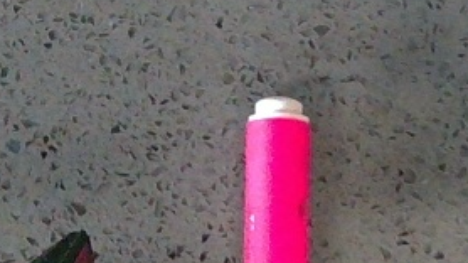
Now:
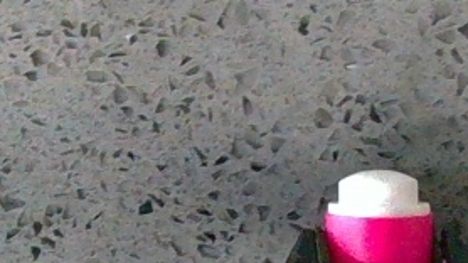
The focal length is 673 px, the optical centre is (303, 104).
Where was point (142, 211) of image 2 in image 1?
[112, 131]
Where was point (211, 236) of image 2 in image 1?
[154, 148]
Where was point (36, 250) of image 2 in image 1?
[43, 153]
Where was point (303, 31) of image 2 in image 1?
[220, 26]
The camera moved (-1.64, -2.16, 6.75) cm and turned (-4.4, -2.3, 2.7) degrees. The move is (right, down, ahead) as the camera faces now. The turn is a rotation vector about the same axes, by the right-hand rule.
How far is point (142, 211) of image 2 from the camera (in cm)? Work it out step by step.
Same point in image 1: (112, 131)
Lens distortion: small
Without the rotation = (112, 131) rotated by (4.4, 2.3, -2.7) degrees = (141, 88)
Shift in y = 88 - 211 = -123 px
Pixels from centre = 88 - 104 = -16 px
Depth = (focal length × move down - pixels from centre × move ahead) / shift = (673 × (-2.16) - (-16) × 6.75) / (-123) = (-1453.68 - (-108)) / (-123) = -1345.68 / (-123) = 10.9 cm
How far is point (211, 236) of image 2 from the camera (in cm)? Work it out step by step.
Same point in image 1: (154, 148)
Lens distortion: small
Without the rotation = (154, 148) rotated by (4.4, 2.3, -2.7) degrees = (183, 102)
Shift in y = 102 - 236 = -134 px
Pixels from centre = 102 - 104 = -2 px
Depth = (focal length × move down - pixels from centre × move ahead) / shift = (673 × (-2.16) - (-2) × 6.75) / (-134) = (-1453.68 - (-13.5)) / (-134) = -1440.18 / (-134) = 10.7 cm
